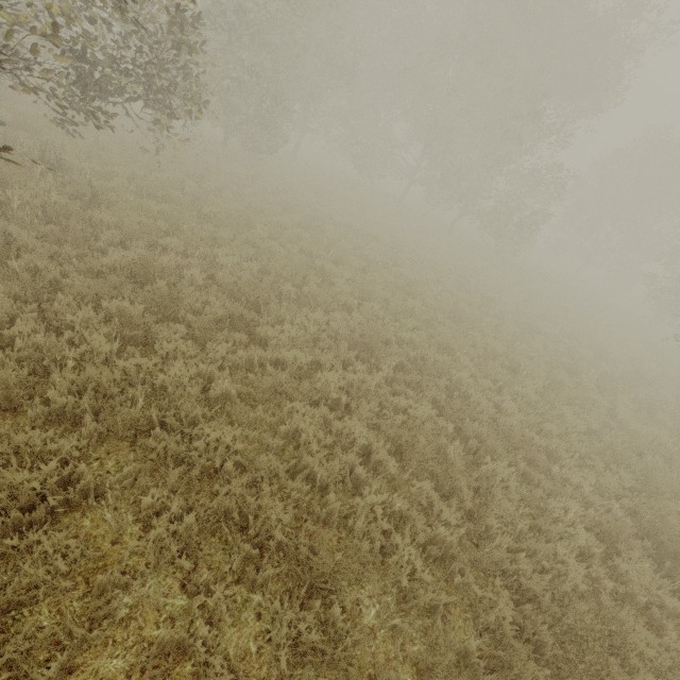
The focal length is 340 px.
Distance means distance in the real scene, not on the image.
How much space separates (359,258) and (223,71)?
10398 mm

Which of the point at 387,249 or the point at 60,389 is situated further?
the point at 387,249

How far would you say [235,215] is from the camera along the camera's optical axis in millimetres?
11102

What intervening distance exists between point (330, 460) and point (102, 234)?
7.00m

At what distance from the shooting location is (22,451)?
3453 millimetres

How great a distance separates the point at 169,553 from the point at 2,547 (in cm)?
130

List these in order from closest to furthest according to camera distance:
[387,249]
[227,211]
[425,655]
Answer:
1. [425,655]
2. [227,211]
3. [387,249]

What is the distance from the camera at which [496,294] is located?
15.4 metres

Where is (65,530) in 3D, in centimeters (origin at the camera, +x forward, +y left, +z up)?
(311, 251, -174)

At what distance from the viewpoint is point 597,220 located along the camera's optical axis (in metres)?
28.5

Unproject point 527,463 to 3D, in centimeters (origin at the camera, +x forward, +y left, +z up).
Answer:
(667, -368, -243)

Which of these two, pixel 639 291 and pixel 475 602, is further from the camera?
pixel 639 291

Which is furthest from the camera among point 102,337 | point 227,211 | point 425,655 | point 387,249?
point 387,249

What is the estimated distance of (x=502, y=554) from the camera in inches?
167

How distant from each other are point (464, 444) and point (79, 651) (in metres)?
5.85

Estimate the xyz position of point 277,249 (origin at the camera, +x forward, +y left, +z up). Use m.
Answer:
(10.08, 1.84, 2.69)

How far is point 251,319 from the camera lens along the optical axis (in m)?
6.70

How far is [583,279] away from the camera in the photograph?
31.8 m

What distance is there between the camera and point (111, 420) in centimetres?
410

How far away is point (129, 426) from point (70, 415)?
2.23 ft

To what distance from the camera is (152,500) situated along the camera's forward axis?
3.52 meters

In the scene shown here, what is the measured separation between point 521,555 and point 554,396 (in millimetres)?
5165

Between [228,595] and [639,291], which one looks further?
[639,291]
